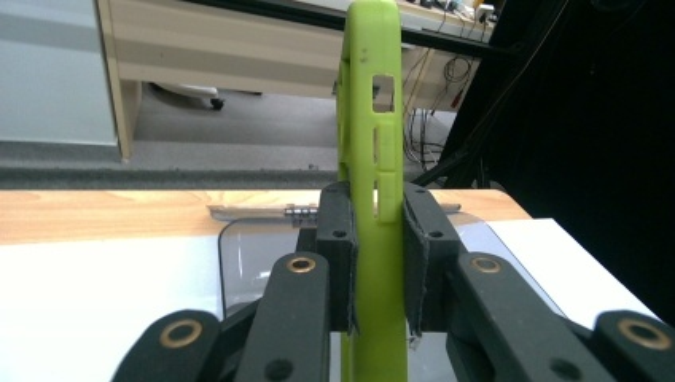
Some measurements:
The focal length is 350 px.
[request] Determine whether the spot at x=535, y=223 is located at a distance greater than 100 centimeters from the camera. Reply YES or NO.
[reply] NO
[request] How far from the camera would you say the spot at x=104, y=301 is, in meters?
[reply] about 0.269 meters
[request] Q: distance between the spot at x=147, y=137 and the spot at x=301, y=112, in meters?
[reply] about 0.862 meters
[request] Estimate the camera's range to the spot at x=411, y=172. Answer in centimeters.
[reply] about 178.6 centimeters
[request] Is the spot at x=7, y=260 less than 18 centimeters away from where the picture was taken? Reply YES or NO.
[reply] NO
